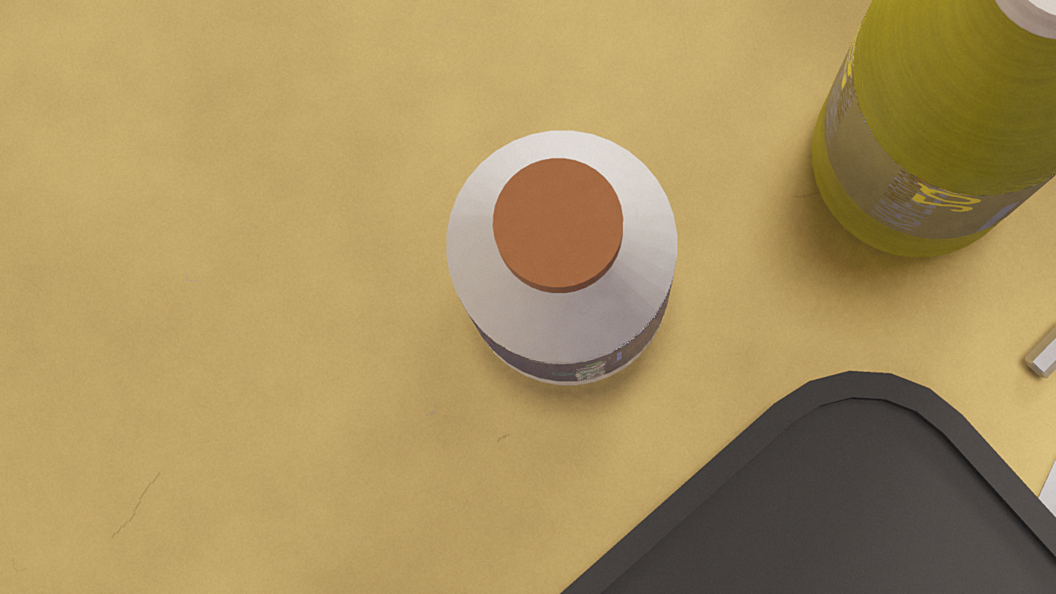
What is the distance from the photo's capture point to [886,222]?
61.3 cm

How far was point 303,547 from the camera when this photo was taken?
0.654 meters

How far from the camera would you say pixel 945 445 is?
646 millimetres

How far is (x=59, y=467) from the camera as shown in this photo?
659 millimetres

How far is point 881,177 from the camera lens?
56.8 cm

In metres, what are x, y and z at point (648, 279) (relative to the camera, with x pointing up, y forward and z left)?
(0.004, 0.562, -0.029)

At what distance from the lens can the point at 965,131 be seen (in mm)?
504

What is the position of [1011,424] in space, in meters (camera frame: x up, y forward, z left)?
(-0.036, 0.651, -0.135)

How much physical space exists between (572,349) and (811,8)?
15.5 centimetres

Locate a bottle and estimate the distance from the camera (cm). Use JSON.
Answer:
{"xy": [563, 255], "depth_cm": 53.3}

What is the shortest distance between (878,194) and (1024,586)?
127 mm

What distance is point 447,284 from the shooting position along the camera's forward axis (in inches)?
26.01

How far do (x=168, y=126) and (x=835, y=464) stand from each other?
21.2 cm

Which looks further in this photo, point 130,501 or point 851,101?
point 130,501

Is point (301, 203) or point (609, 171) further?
point (301, 203)

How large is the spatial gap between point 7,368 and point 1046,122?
31.2 cm

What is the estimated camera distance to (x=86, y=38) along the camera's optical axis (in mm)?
672
